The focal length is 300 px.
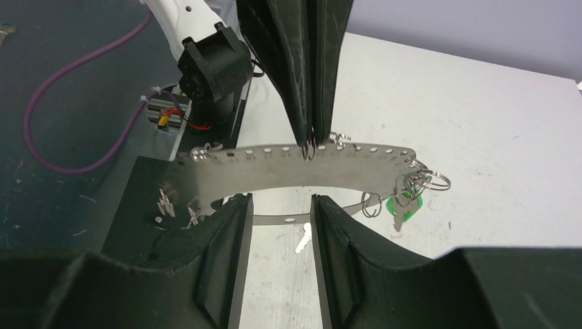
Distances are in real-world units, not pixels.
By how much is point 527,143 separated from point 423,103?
0.701ft

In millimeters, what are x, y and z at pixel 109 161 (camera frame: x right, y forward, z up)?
(-261, 427, 4)

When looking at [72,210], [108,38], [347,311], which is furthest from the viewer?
[108,38]

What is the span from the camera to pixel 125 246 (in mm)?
377

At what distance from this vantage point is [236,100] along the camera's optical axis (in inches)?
19.63

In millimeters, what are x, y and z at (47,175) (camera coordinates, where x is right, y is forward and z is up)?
(-334, 405, -15)

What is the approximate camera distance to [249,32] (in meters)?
0.149

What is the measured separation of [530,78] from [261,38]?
76.5cm

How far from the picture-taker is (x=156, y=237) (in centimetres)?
38.8

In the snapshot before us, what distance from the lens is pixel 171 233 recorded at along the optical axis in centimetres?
39.3

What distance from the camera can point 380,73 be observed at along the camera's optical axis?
598 mm

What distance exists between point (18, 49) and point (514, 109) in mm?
916

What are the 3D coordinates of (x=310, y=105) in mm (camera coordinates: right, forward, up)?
(8, 131, 25)

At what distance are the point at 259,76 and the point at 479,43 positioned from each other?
493 millimetres

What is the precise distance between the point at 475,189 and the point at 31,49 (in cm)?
77.8

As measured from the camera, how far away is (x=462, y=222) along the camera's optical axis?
0.476 meters

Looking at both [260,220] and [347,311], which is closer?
[347,311]

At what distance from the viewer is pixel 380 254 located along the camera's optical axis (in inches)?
3.01

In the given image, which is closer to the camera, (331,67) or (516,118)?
(331,67)

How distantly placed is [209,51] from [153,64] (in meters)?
0.216

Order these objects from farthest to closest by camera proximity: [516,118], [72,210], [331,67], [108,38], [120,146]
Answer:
[516,118] > [108,38] > [120,146] > [72,210] > [331,67]

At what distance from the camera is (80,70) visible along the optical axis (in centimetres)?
48.8
